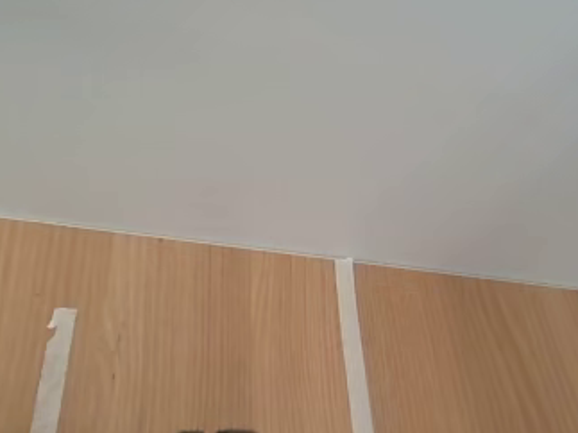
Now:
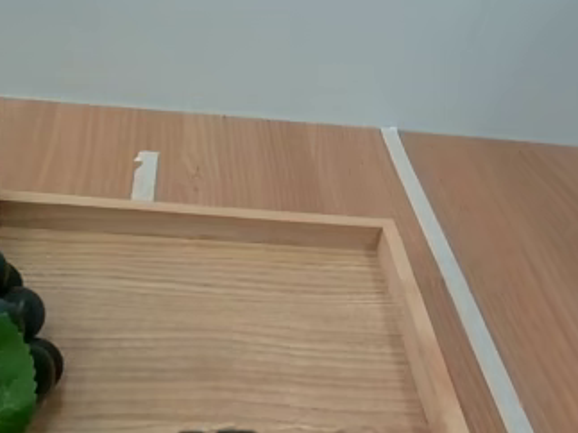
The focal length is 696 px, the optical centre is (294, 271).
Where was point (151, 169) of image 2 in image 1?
[65, 340]
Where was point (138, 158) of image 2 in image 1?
[53, 321]
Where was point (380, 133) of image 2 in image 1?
[333, 267]
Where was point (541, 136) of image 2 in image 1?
[508, 276]
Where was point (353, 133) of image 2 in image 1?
[303, 269]
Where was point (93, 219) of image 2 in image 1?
out of view
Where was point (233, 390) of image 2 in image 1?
out of view
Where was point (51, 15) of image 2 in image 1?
out of view
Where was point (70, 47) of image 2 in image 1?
out of view
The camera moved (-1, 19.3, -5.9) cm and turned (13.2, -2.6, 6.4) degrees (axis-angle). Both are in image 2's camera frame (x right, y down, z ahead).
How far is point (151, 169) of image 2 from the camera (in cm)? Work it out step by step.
Same point in image 1: (65, 340)
Lens distortion: small
Corrected for the turn = (65, 340) rotated by (-13.2, 2.6, -6.4) degrees = (107, 531)
Shift in y = 531 − 169 = 362 px
Pixels from centre = 531 − 271 = 260 px
Depth = (focal length × move down − pixels from centre × move ahead) ÷ shift = (696 × 19.3 − 260 × (-5.9)) ÷ 362 = (13432.8 − (-1534)) ÷ 362 = 14966.8 ÷ 362 = 41.3 cm
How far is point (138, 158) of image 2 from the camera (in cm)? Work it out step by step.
Same point in image 1: (53, 321)
Lens distortion: small
Corrected for the turn = (53, 321) rotated by (-13.2, 2.6, -6.4) degrees = (94, 512)
Shift in y = 512 − 158 = 354 px
Pixels from centre = 512 − 271 = 241 px
Depth = (focal length × move down − pixels from centre × move ahead) ÷ shift = (696 × 19.3 − 241 × (-5.9)) ÷ 354 = (13432.8 − (-1421.9)) ÷ 354 = 14854.7 ÷ 354 = 42.0 cm
